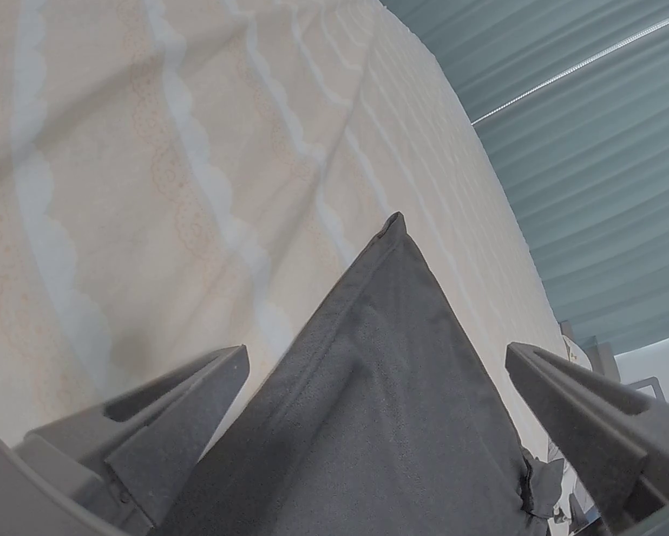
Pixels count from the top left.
### What's the camera depth reading for the point at [392, 420]? Report lengths in centimetres. No need to be exact.
16

### Work out how far the point at [172, 356] is from the point at [392, 420]. Report lengths in centimetres. No need to be exact.
13

### What's the depth of the point at [394, 140] in this frame? Report lengths in centimetres. No need to be exact.
31

### What's the range from the camera to the point at [496, 301]? Report lengths in centimetres. No need to be exact.
42

### how far away is the point at [156, 167] from the camera in this shot
Report lengths in centimetres. No need to be exact.
11

